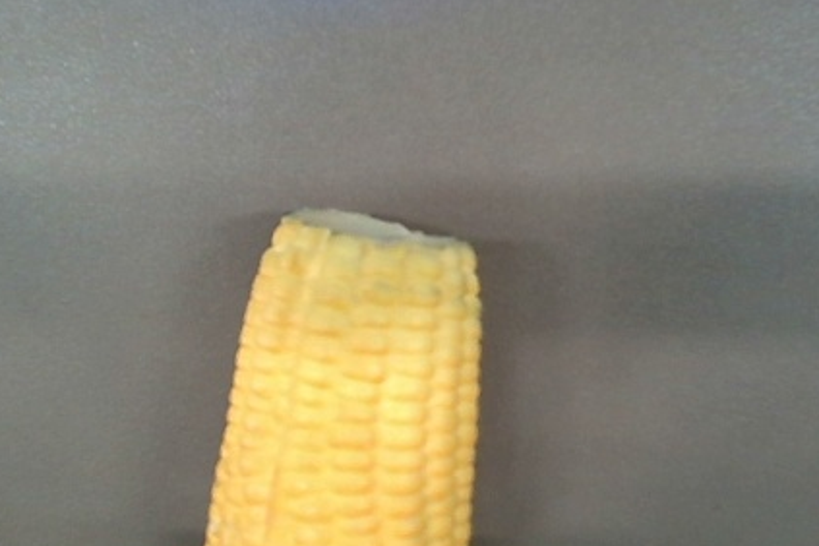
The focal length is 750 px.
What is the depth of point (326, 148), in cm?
14.7
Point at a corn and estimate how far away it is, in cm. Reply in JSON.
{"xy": [353, 455], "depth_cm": 11.6}
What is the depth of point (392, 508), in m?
0.118
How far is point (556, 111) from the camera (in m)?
0.143
